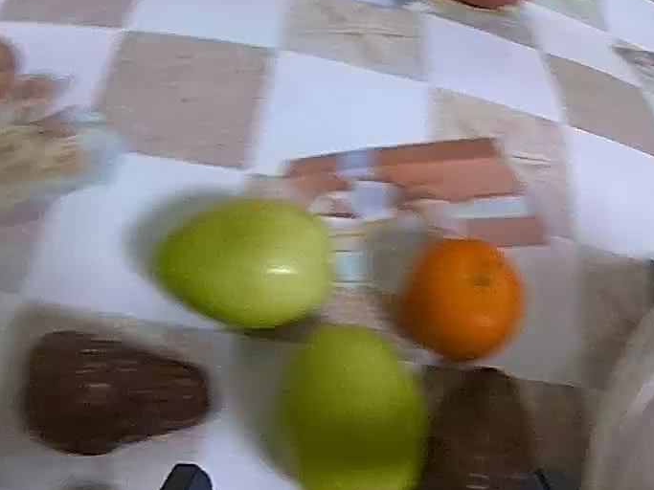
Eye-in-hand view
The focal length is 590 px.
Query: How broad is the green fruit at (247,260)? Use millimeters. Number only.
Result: 51
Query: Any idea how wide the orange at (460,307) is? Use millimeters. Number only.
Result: 36
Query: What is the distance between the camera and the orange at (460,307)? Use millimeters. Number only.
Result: 174
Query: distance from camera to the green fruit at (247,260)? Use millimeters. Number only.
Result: 156
